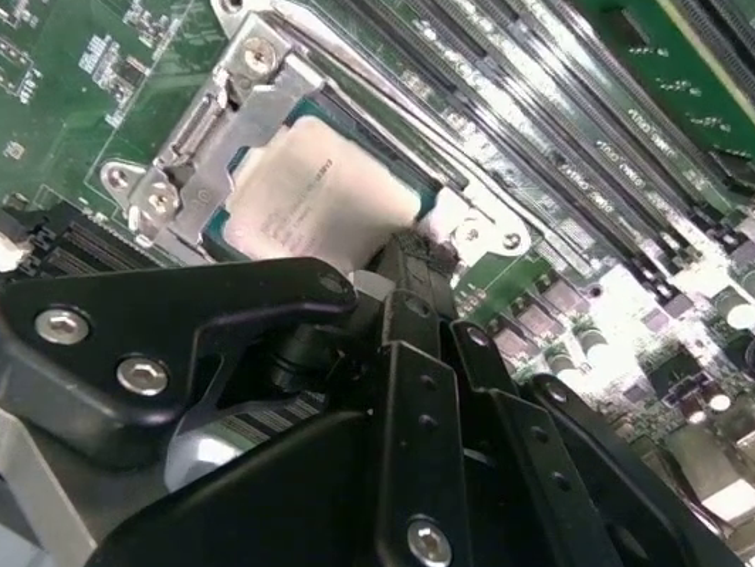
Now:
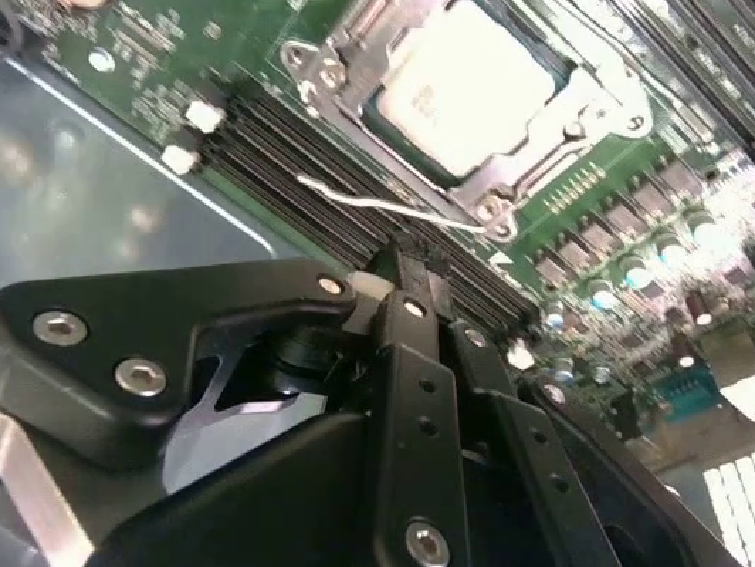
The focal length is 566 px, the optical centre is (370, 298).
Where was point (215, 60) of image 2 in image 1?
[20, 184]
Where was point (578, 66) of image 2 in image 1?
[443, 185]
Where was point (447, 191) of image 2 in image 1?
hidden
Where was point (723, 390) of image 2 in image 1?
hidden
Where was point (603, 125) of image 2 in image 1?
[478, 246]
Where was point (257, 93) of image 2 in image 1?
[75, 220]
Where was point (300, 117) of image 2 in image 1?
[130, 245]
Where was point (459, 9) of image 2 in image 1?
[302, 124]
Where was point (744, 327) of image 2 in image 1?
[650, 446]
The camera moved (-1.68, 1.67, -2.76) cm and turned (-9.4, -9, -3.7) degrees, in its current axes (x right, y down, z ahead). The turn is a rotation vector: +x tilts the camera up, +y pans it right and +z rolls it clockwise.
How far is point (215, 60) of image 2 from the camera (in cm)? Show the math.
Same point in image 1: (20, 184)
Lens distortion: small
Without the rotation = (20, 184) rotated by (9.4, 9, 3.7) degrees = (130, 77)
Disparity in x = 130 - 215 = -85 px
Pixels from centre = 130 - 370 = -240 px
Depth = (focal length × move right - pixels from centre × move ahead) / disparity = (566 × (-1.68) - (-240) × (-2.76)) / (-85) = (-950.88 - 662.4) / (-85) = -1613.28 / (-85) = 19.0 cm
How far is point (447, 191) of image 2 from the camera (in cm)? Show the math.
Same point in image 1: hidden, so can't triangulate
Estimated depth ≈ 19.6 cm
